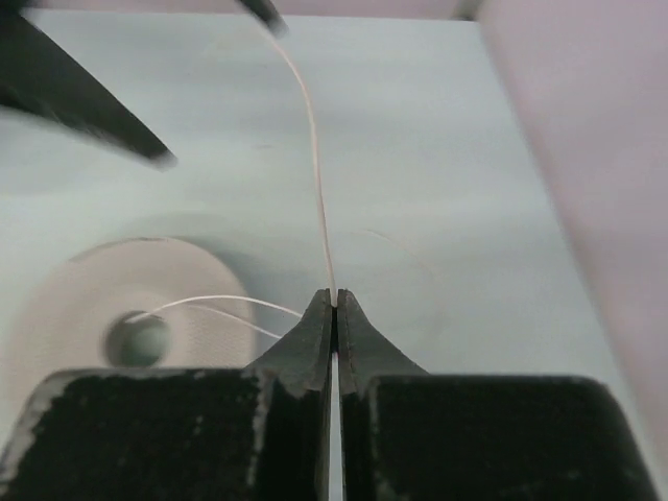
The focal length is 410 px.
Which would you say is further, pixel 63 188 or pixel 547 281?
pixel 547 281

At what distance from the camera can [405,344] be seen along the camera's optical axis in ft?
1.49

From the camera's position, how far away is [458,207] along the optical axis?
1.770ft

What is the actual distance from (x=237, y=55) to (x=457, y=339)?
485mm

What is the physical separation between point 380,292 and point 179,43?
44.7 centimetres

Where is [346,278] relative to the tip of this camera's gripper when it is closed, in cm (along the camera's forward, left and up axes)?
(32.3, -1.0, -1.2)

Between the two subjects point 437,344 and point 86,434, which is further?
point 437,344

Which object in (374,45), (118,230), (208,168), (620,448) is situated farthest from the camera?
(374,45)

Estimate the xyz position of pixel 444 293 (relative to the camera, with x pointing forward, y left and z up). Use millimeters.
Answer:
(487, -125, -48)

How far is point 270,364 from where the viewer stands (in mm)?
81

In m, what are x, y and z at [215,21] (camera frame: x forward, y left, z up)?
(0.596, 0.182, 0.342)

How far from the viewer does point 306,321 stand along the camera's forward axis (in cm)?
10.9

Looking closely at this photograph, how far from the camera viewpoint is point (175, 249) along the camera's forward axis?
0.39 meters

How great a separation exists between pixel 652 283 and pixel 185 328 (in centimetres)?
49.4

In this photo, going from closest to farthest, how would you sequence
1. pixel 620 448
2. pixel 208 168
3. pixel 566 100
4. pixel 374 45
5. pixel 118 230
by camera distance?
1. pixel 620 448
2. pixel 118 230
3. pixel 208 168
4. pixel 566 100
5. pixel 374 45

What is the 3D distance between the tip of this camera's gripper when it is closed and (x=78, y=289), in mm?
308

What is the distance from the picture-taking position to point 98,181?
0.47 meters

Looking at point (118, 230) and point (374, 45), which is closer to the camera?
point (118, 230)

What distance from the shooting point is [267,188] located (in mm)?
501

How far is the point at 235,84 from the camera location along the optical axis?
55.6cm

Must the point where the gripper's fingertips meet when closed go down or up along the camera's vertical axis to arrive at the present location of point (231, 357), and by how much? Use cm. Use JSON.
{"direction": "down", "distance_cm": 7.4}

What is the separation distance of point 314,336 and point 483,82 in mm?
660

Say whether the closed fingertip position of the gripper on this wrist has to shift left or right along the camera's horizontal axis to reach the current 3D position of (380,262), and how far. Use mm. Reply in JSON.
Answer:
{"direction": "right", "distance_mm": 51}

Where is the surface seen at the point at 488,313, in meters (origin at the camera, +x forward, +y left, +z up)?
(0.486, -0.179, -0.072)

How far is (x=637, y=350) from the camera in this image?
1.552ft

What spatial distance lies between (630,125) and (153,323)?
0.56m

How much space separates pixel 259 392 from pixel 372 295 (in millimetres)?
440
